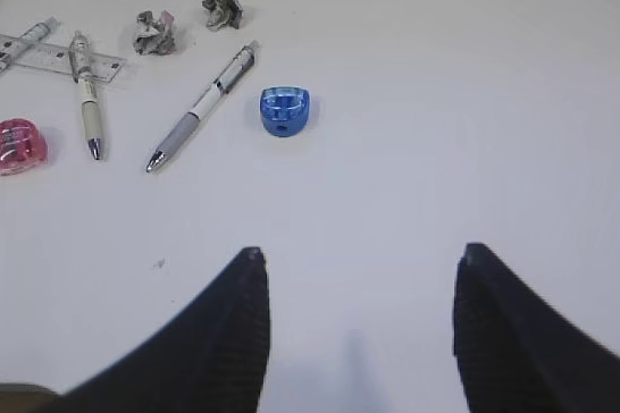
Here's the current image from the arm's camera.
Question: Should I tell a person facing the camera to turn to their right from the pink sharpener @ [23, 145] to find the grey-barrelled pen @ [242, 62]?
Options: yes | no
Answer: no

Question: Filling the blank in 'the grey-barrelled pen @ [242, 62] is to the ___ of the pink sharpener @ [23, 145]', which word makes it false, right or left?
Options: right | left
Answer: left

